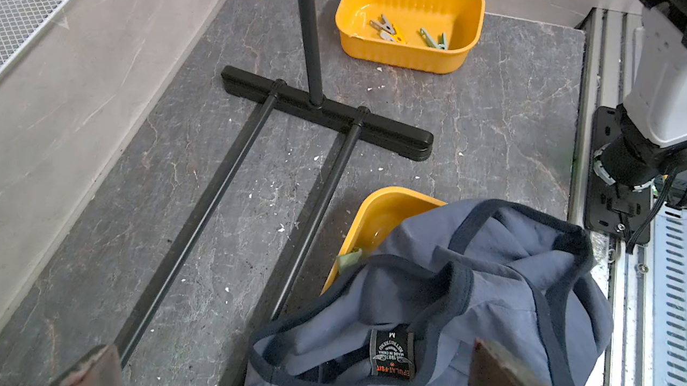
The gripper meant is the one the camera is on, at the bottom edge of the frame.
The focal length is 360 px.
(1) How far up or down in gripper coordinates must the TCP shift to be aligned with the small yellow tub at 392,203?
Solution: down: 18.1 cm
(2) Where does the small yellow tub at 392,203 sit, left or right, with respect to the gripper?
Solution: right
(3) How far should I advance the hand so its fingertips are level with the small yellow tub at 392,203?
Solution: 35.7 cm
